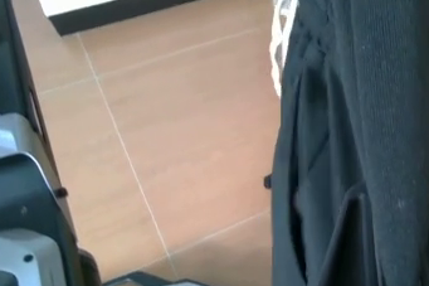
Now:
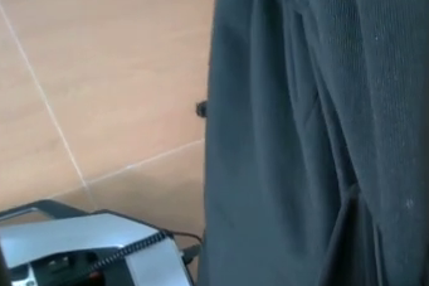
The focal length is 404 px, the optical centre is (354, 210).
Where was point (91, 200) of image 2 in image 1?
[174, 270]
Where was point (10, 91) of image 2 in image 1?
[112, 177]
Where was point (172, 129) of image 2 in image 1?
[243, 201]
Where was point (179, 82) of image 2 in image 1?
[249, 159]
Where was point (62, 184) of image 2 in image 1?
[150, 256]
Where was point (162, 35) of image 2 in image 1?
[235, 119]
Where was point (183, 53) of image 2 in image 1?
[252, 133]
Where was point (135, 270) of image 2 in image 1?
out of view
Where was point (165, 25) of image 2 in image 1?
[237, 111]
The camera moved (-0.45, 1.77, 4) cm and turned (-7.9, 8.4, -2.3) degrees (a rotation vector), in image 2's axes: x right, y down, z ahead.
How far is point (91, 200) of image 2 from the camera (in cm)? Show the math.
Match in image 1: (174, 270)
Lens distortion: small
With the camera's turn undone = (174, 270) rotated by (7.9, -8.4, 2.3) degrees = (98, 207)
Parallax in x = 98 - 91 = 7 px, too small to triangulate
Depth: about 108.9 cm
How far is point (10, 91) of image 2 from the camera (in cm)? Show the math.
Match in image 1: (112, 177)
Lens distortion: too large to triangulate
Depth: about 111.8 cm
